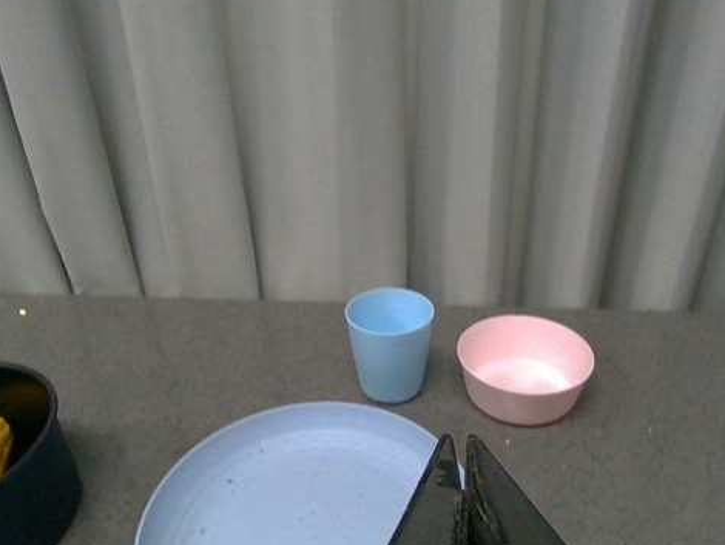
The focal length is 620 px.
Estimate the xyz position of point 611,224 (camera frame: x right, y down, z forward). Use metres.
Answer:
(0.281, -0.054, 0.682)

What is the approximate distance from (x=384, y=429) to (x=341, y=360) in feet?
0.46

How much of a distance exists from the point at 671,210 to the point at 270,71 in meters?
0.44

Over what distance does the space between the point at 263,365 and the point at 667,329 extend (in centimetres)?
43.5

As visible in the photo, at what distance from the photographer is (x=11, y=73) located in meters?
0.61

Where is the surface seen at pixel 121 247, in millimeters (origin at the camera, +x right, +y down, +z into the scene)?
(-278, -27, 724)

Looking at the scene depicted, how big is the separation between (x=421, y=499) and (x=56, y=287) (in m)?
0.78

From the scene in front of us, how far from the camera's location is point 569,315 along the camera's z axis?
68.8cm

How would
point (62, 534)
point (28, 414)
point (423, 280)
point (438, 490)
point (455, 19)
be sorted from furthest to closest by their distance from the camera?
point (423, 280) > point (455, 19) > point (28, 414) > point (62, 534) > point (438, 490)

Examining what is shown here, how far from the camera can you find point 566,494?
44.6cm

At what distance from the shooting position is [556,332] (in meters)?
0.57

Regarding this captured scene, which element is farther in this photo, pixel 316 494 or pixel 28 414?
pixel 28 414

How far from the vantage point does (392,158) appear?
0.65m

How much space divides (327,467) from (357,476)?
26 millimetres

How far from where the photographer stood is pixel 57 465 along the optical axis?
0.43 m

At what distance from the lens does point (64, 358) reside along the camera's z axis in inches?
25.20

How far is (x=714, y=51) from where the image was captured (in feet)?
1.86

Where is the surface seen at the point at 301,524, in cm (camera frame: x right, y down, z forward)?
(-4.3, 17.8, 42.6)

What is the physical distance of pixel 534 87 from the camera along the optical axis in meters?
0.63

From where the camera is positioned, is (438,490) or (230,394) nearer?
(438,490)

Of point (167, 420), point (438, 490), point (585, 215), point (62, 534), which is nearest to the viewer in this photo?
point (438, 490)

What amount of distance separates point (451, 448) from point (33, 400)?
473 mm

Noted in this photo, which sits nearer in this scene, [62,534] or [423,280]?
[62,534]
